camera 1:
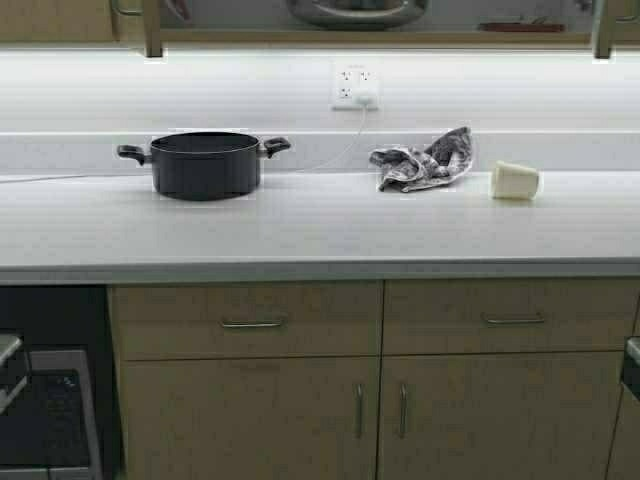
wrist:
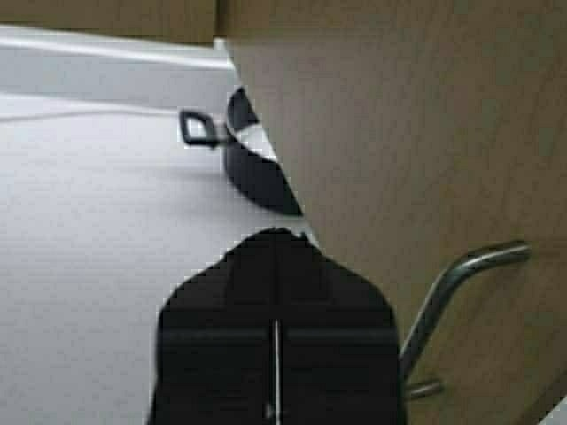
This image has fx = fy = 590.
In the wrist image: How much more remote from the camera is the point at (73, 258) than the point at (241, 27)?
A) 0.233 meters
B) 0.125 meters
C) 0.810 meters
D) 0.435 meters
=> A)
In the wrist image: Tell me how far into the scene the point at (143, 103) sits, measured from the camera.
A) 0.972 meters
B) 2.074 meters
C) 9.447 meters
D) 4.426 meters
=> A)
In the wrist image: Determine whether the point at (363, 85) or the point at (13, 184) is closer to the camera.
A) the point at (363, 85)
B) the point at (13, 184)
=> A)
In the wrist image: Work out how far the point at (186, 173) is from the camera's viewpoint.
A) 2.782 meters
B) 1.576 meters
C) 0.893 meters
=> C)
